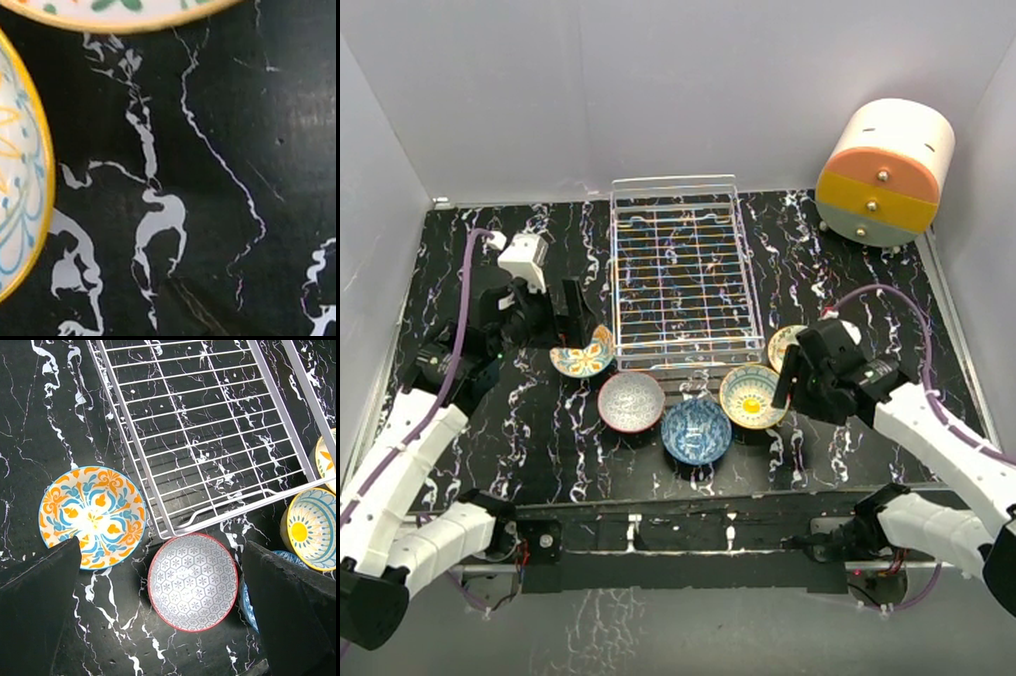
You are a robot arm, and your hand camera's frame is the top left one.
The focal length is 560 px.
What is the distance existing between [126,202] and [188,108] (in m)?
0.043

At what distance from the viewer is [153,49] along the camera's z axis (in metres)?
0.198

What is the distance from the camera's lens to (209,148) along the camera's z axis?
0.208m

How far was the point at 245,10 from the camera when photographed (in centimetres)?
19.2

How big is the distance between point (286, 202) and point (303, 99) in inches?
1.48

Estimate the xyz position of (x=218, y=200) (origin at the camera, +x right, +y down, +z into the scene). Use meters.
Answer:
(0.018, 0.012, 0.214)

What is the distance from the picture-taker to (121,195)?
0.217 metres

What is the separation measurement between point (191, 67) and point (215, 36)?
0.041ft

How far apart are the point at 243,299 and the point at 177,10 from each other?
0.420 feet

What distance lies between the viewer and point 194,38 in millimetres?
196

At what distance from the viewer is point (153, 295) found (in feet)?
0.755

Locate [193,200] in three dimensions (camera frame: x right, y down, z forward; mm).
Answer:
(9, 12, 215)

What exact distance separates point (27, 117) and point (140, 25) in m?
0.056

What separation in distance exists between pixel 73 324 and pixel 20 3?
0.484 feet

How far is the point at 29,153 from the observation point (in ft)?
0.594

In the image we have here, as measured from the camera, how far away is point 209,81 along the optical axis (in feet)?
0.657

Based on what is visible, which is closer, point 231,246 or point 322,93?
point 322,93

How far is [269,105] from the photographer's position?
0.201 metres

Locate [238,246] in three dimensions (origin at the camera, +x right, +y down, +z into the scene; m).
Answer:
(0.026, 0.030, 0.220)
